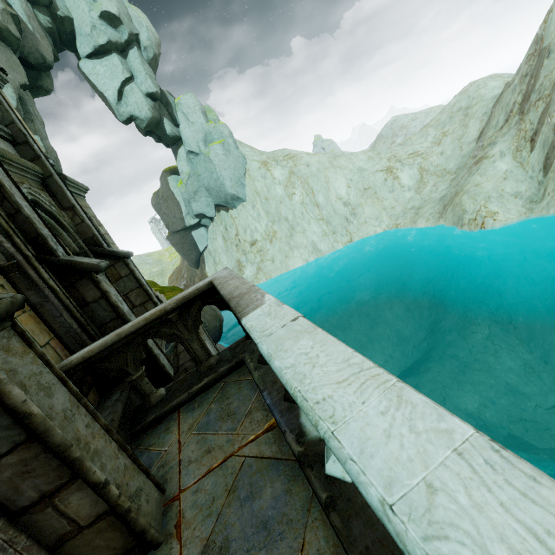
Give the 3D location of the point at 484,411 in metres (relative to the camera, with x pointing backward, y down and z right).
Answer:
(-13.79, 6.66, 10.28)

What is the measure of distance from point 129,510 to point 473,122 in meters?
29.5

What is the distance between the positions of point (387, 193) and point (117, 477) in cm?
2734

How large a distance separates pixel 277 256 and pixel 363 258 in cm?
816

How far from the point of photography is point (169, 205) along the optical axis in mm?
31672

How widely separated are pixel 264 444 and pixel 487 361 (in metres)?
17.4

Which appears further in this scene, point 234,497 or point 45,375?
point 234,497

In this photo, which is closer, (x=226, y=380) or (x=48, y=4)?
(x=226, y=380)

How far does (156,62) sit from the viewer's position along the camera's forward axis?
24.6 meters

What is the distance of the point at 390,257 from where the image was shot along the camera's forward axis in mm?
23969

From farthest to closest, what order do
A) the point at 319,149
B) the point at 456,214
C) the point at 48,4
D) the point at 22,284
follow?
the point at 319,149 > the point at 48,4 > the point at 456,214 > the point at 22,284

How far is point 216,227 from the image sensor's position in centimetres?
3156

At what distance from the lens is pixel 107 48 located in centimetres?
2161

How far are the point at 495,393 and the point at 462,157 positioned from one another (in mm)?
17308

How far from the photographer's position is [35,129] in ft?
48.1

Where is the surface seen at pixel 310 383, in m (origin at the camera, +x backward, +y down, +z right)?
(-1.28, 0.49, 0.15)

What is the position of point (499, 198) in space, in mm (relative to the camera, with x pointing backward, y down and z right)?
(-16406, -4691, 13151)

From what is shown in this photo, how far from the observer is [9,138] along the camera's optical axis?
6477mm

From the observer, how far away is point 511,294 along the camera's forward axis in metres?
15.1

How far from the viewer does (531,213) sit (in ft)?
50.4

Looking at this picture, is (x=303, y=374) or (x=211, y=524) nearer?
(x=303, y=374)

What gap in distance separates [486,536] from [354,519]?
5.40 feet

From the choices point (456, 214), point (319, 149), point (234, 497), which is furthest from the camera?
point (319, 149)
